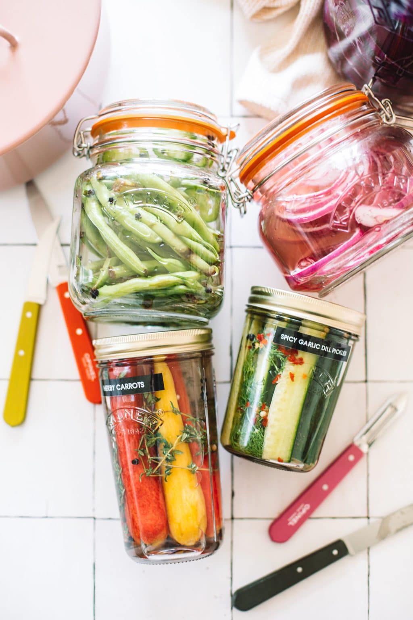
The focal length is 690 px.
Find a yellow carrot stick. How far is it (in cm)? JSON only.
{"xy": [179, 474], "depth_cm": 50.1}
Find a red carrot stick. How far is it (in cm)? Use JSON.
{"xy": [135, 466], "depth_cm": 50.1}
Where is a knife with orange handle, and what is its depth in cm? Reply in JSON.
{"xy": [65, 300], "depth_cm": 58.7}
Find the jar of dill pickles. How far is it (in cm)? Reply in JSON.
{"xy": [288, 377], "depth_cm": 50.8}
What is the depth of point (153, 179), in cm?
47.0
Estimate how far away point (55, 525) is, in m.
0.600
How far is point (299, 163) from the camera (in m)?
0.490
